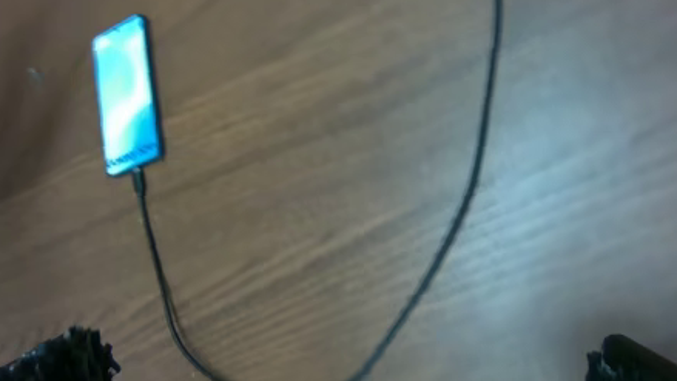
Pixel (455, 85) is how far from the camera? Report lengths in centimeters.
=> Around 36.3 centimeters.
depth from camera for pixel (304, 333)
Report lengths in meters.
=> 0.405 meters or so.
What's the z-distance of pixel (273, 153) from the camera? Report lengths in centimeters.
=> Roughly 43.3 centimeters.
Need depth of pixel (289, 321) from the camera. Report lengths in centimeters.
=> That's 41.2 centimeters.
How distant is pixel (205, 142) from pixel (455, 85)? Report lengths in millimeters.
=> About 237 millimeters.
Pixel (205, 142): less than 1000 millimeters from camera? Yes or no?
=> yes
